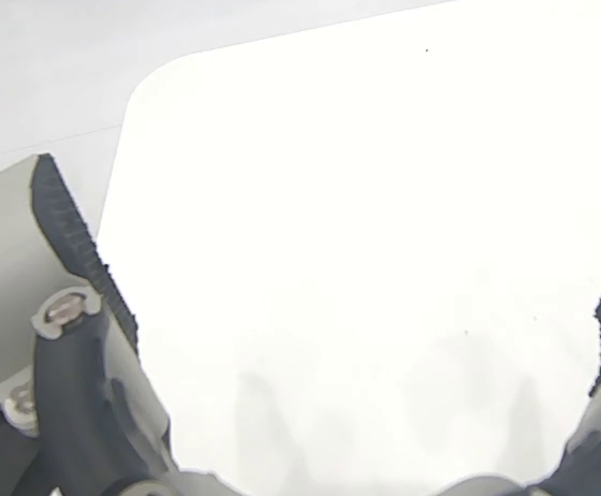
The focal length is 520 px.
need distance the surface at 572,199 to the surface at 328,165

A straight line from the surface at 572,199 to the surface at 328,165 would be 14.6 centimetres long.

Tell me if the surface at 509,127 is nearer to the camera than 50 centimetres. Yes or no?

yes

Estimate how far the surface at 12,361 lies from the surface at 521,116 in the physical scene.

A string stretched from the surface at 521,116 to the surface at 12,361 would measure 30.6 centimetres.

